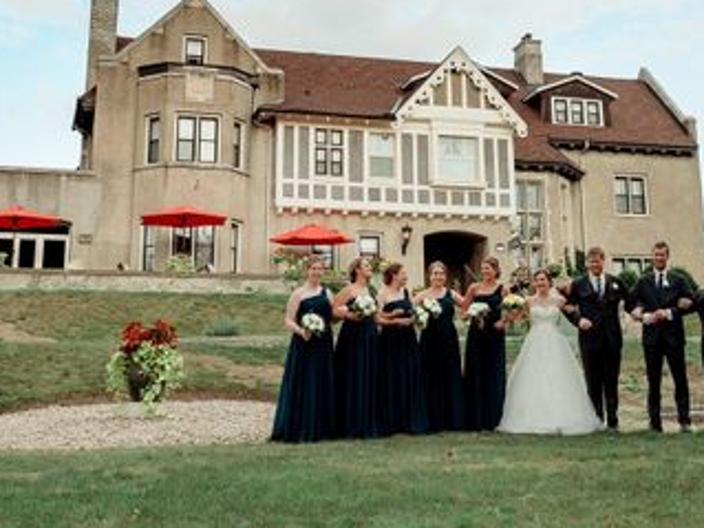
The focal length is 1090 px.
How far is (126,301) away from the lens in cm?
3121

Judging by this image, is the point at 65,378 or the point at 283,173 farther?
the point at 283,173

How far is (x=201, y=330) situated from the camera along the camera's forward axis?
28844mm

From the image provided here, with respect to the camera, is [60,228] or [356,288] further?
[60,228]

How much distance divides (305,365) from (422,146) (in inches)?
1138

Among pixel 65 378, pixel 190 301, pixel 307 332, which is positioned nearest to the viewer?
pixel 307 332

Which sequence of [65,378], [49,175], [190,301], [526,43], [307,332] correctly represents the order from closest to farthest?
[307,332], [65,378], [190,301], [49,175], [526,43]

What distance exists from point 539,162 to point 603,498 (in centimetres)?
3585

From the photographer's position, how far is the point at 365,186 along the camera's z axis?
1606 inches

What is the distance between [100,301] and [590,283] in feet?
64.2

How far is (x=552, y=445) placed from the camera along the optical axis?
11623 mm

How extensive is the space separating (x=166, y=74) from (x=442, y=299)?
87.2 ft

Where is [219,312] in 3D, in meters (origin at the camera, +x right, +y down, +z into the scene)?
(-3.61, 1.30, 30.77)

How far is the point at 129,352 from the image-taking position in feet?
56.0

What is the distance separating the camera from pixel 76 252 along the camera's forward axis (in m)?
38.0

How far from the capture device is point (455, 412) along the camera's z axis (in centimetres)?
1399

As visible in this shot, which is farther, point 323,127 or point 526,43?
point 526,43

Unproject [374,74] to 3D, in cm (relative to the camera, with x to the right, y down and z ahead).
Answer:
(90, -789, 4487)

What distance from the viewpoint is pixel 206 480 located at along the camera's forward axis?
920 centimetres

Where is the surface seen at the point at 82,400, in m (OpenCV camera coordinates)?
(-4.42, 2.22, 18.86)

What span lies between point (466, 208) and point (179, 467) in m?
32.0

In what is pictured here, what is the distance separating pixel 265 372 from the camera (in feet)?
70.3

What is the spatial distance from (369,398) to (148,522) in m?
6.26
